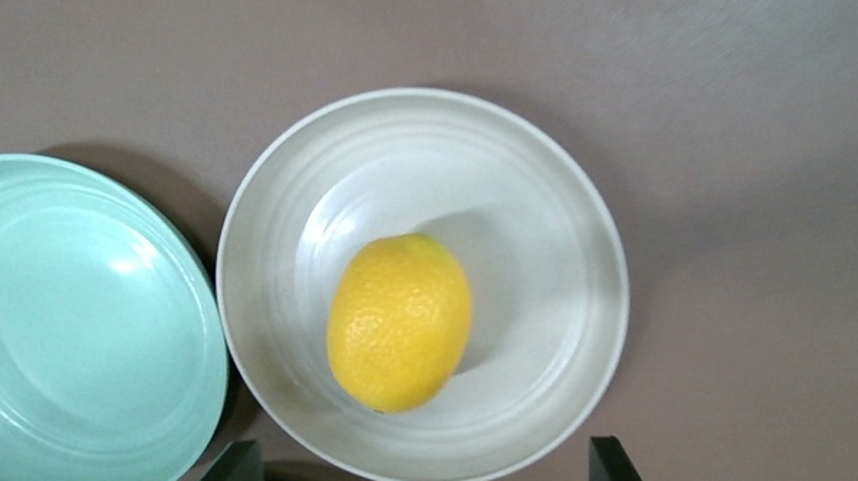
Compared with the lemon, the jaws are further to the right in the image.
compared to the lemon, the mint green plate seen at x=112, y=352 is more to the left in this shot.
